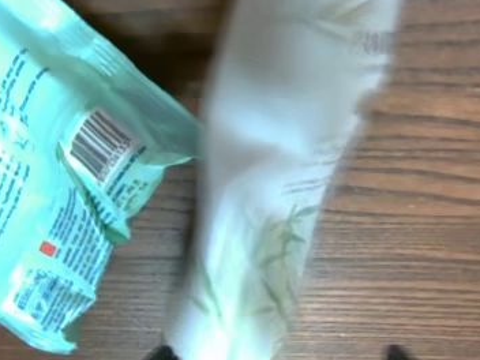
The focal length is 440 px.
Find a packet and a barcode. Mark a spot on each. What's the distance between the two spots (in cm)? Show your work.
Packet: at (59, 132), depth ≈ 12.9 cm
Barcode: at (101, 139), depth ≈ 12.9 cm
Offset in the image plane ≈ 1.3 cm
Depth offset = 12.9 - 12.9 = 0.0 cm
Distance = √(offset in the image plane² + depth offset²) = √(1.3² + 0.0²) = 1.3 cm
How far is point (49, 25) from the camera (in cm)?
12.3
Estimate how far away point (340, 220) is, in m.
0.184
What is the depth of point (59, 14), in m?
0.123
